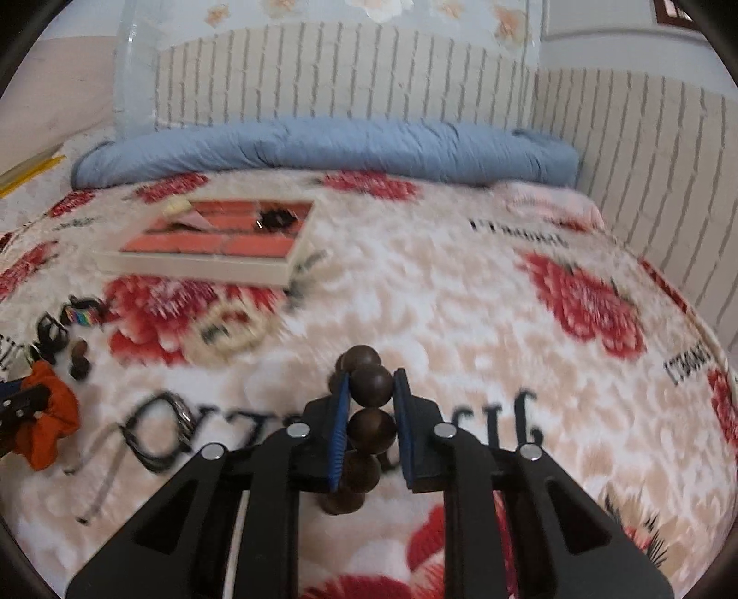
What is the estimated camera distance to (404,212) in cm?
53.3

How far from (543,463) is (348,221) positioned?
0.456 meters

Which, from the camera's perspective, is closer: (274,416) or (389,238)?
(274,416)

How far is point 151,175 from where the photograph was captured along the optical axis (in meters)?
0.679

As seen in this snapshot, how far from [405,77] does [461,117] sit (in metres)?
0.313

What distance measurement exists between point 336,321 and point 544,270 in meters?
0.374

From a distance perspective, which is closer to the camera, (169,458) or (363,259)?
(169,458)

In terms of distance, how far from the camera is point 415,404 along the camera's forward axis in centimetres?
9.2

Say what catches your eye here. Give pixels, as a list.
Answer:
- brown wooden bead bracelet (366, 386)

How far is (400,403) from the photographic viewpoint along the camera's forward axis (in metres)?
0.094

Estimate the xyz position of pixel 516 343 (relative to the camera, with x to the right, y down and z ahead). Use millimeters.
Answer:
(155, 43, 272)

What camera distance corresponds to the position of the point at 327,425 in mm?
81

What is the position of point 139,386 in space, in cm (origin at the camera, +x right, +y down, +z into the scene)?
(-20.0, 7.3, 17.8)

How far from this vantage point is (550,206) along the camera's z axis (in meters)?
0.709

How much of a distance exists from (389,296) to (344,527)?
0.233m

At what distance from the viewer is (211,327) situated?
0.228m

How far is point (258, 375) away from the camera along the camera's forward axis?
0.714ft

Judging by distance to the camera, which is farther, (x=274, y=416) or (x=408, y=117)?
(x=408, y=117)
